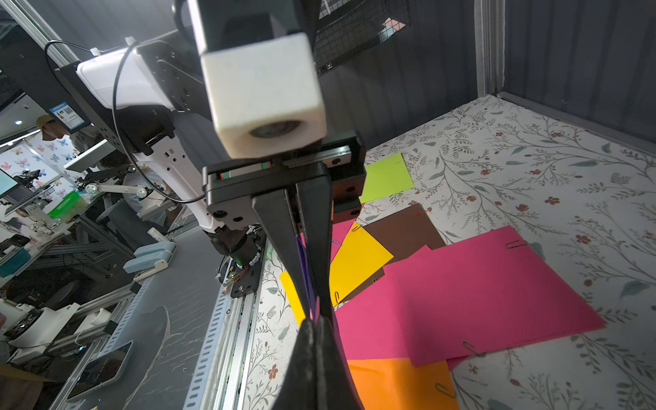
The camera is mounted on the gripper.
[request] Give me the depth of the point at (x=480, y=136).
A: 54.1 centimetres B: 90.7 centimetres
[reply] A
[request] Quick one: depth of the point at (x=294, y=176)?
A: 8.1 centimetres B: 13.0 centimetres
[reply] B
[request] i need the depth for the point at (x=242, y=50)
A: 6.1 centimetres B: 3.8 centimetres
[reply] A
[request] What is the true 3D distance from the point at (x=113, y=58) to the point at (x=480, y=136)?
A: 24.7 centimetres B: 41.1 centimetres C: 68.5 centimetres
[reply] C
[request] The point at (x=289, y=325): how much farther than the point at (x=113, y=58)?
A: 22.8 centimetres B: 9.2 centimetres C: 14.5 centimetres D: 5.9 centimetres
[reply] C
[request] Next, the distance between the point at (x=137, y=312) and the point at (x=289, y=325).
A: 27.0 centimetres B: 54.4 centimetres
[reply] B
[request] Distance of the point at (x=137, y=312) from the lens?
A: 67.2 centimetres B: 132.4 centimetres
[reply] A
